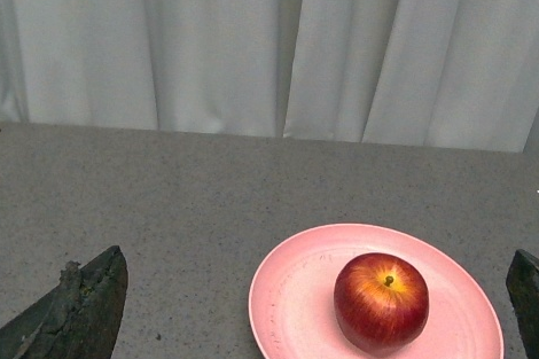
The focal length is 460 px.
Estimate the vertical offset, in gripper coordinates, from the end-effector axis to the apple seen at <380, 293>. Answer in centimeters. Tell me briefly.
Shift 19.6 centimetres down.
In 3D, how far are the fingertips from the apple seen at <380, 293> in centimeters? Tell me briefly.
I estimate 28.7 centimetres.
